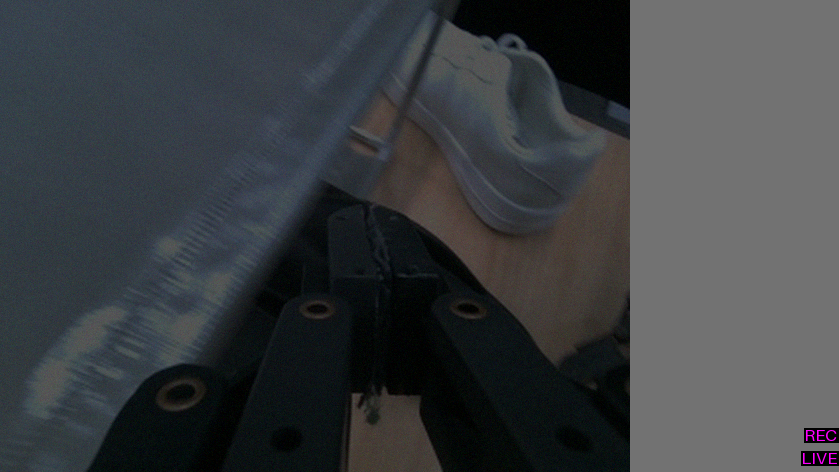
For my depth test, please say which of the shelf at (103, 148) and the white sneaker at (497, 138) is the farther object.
the white sneaker
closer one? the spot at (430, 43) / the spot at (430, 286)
the spot at (430, 286)
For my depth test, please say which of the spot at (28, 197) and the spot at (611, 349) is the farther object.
the spot at (611, 349)
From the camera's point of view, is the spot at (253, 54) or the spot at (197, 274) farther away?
the spot at (253, 54)
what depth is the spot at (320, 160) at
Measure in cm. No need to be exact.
15 centimeters
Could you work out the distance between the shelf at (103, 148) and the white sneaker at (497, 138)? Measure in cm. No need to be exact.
29 centimeters
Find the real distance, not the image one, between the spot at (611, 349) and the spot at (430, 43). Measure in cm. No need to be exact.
24 centimeters
